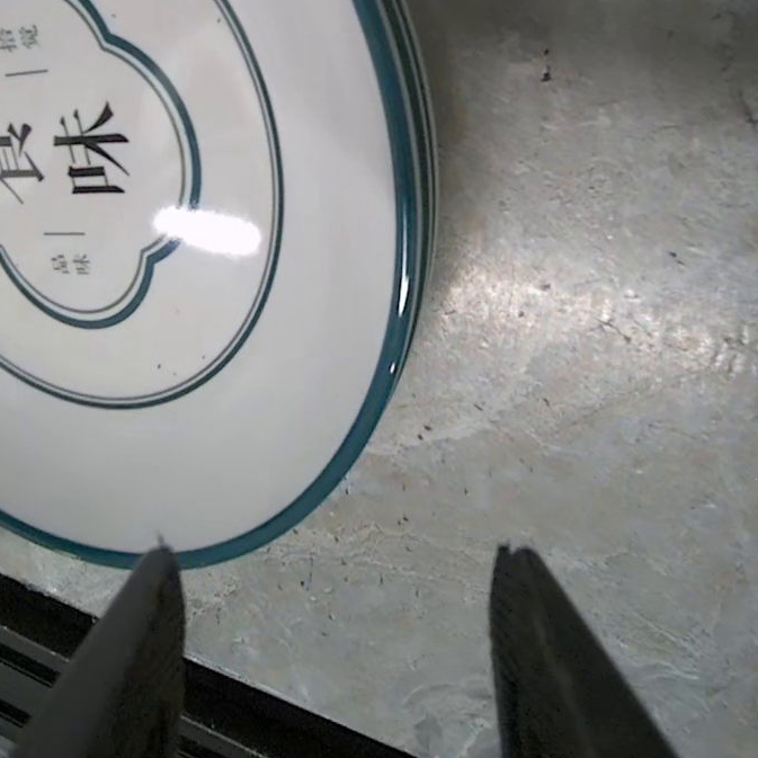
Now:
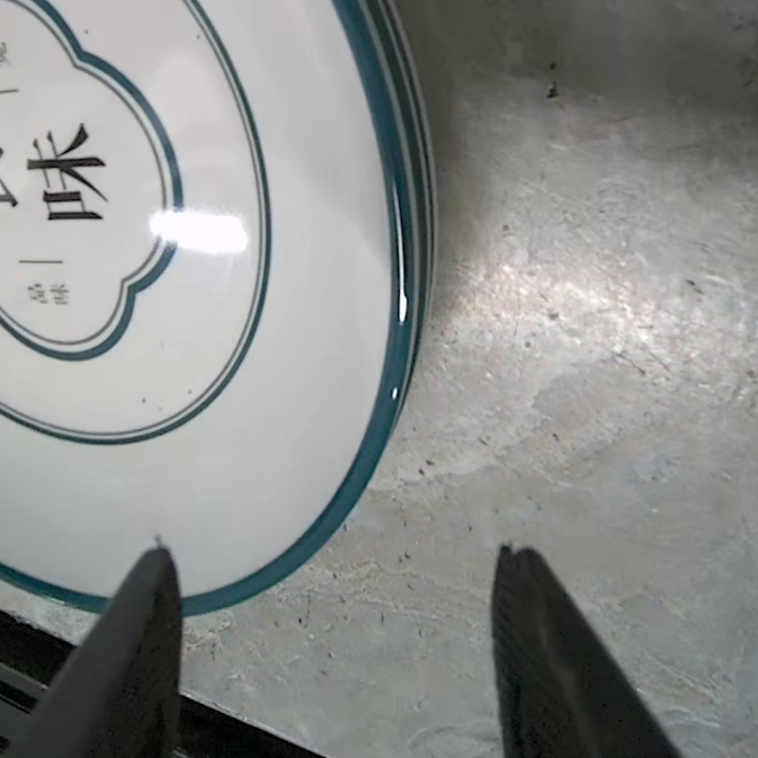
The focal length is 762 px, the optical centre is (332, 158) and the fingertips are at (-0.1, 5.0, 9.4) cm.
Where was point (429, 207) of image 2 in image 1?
[431, 185]
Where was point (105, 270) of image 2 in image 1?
[125, 242]
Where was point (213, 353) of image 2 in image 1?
[225, 320]
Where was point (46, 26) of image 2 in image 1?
[76, 10]
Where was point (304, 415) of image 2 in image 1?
[308, 382]
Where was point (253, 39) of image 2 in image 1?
[270, 20]
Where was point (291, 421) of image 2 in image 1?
[295, 388]
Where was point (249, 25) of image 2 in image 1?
[266, 6]
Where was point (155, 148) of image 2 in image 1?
[176, 125]
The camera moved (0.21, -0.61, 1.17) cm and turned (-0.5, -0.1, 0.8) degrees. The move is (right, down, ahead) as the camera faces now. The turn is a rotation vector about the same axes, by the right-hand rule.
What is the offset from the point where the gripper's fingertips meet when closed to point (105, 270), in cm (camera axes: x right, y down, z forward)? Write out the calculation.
Same point in image 1: (125, 242)
Lens distortion: small
Without the rotation = (125, 242) rotated by (0.5, 0.1, -0.8) degrees = (128, 238)
Disparity in y = 238 - 270 = -32 px
Pixels from centre = 238 - 158 = 80 px
Depth = (focal length · move down - pixels from centre · move ahead) / disparity = (762 · (-0.61) - 80 · 1.17) / (-32) = (-464.82 - 93.6) / (-32) = -558.42 / (-32) = 17.5 cm
Right of the camera ≈ -5.2 cm
Down from the camera ≈ 2.4 cm
From the fingertips = (right, down, depth) - fingertips = (-5.2, 2.4, 17.5) - (-0.1, 5.0, 9.4) = (-5.1, -2.6, 8.1) cm
Between the fingers? no
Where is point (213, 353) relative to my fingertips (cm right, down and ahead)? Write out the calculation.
Same point in image 1: (225, 320)
Lens distortion: small
Without the rotation = (225, 320) rotated by (0.5, 0.1, -0.8) degrees = (229, 314)
Disparity in y = 314 - 353 = -39 px
Pixels from centre = 314 - 158 = 156 px
Depth = (focal length · move down - pixels from centre · move ahead) / disparity = (762 · (-0.61) - 156 · 1.17) / (-39) = (-464.82 - 182.52) / (-39) = -647.34 / (-39) = 16.6 cm
Right of the camera ≈ -2.6 cm
Down from the camera ≈ 4.0 cm
From the fingertips = (right, down, depth) - fingertips = (-2.6, 4.0, 16.6) - (-0.1, 5.0, 9.4) = (-2.5, -1.0, 7.2) cm
Between the fingers? no
